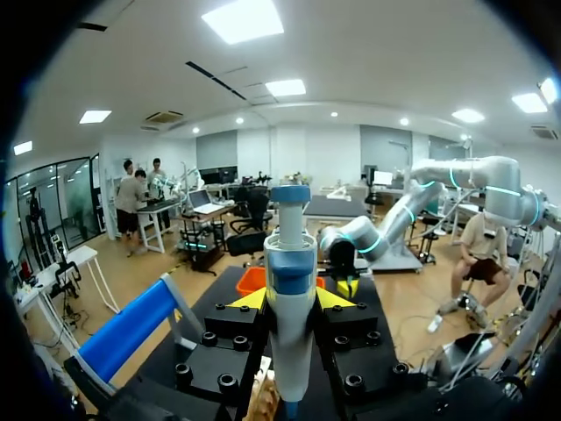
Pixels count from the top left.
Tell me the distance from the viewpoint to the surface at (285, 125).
4.8 metres
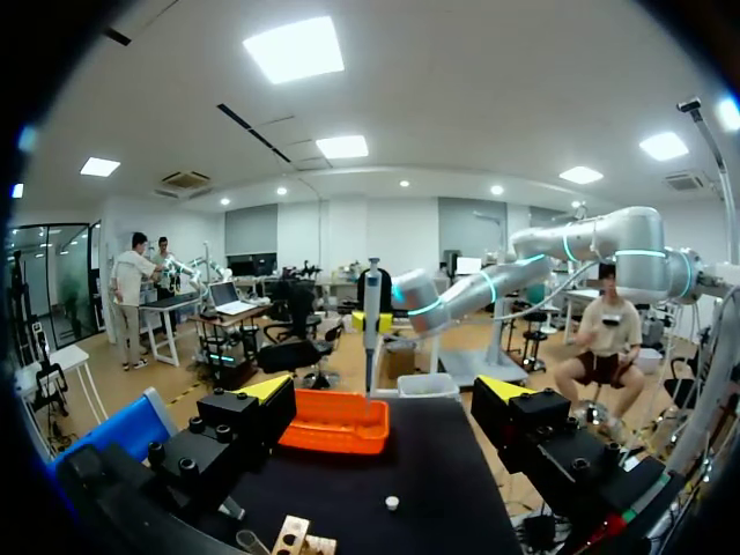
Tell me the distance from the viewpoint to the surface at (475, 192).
4.6 metres
